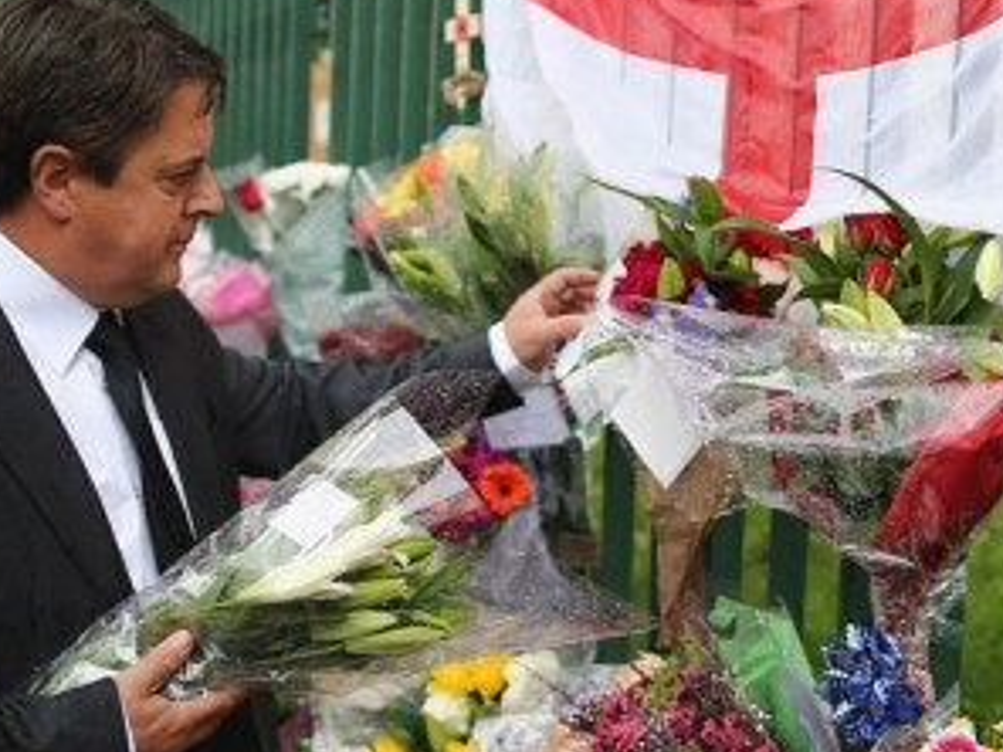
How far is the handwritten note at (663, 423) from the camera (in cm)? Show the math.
Edges: (628, 380), (691, 461)
Real size ≈ 14.1 cm
Apparent size = √((691 - 628)² + (461 - 380)²) = 103 px
Focal length ≈ 2090 px
Distance = focal length · real size / apparent size = 2090 · 14.1 / 103 = 286.1 cm
